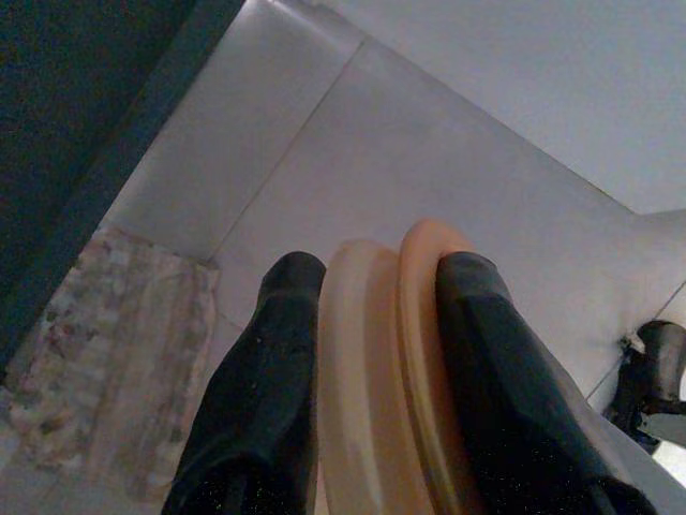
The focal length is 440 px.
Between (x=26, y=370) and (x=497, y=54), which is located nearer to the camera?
(x=497, y=54)

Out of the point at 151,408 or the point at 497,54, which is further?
the point at 151,408

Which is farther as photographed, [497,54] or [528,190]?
[528,190]

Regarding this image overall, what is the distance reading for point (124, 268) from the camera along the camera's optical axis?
0.660 metres

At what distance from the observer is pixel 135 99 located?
25.40 inches

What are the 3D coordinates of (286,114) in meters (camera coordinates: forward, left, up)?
(0.669, 0.092, 0.218)

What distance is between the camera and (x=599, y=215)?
1.977 ft

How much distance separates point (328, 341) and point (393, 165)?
595 mm

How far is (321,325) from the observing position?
0.076 metres

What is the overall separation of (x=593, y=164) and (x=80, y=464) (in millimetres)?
838

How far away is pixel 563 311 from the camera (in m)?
0.606

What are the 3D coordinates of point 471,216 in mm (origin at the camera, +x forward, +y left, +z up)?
(624, -178, 58)

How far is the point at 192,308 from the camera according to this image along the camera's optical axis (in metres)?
0.648

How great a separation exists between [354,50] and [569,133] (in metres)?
0.330

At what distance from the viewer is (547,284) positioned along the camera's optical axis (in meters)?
0.609

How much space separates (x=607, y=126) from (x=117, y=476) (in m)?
0.800

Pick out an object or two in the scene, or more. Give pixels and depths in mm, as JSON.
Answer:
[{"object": "grey floor tiles", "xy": [322, 140], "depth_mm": 662}]

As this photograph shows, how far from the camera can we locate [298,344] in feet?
0.223
